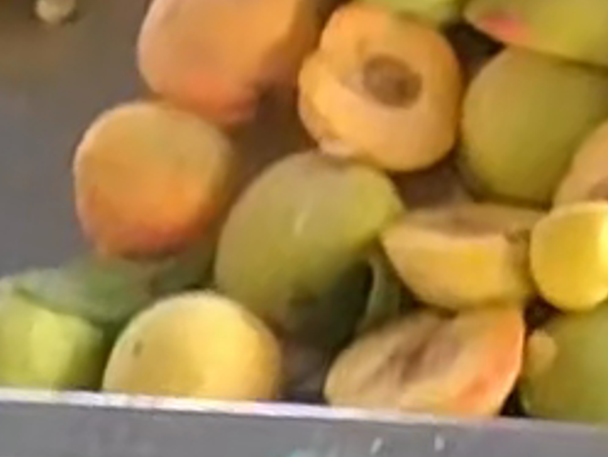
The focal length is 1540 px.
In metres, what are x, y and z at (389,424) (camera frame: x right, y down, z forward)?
(0.023, 0.051, 0.408)

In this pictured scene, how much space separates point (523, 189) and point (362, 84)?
0.063 m

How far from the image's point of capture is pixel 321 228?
47.8cm

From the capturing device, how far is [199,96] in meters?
0.520

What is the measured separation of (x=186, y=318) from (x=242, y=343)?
0.063 feet

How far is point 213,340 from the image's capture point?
46.3 centimetres

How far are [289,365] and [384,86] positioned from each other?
0.098 meters

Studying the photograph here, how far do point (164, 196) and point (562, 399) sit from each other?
0.495 ft

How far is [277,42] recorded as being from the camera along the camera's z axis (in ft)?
1.701

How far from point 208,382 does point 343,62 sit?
0.395ft

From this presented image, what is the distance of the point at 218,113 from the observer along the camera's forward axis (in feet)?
1.715

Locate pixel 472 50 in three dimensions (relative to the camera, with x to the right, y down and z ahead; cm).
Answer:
(5.8, -6.1, 52.7)

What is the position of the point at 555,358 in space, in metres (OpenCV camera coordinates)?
(0.072, 0.037, 0.438)

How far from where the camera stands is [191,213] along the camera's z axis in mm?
509

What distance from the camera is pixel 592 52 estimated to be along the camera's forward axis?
496mm

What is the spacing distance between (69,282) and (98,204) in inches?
1.38

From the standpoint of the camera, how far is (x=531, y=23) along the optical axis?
1.639 feet

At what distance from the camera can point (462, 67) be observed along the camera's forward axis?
52.4 centimetres
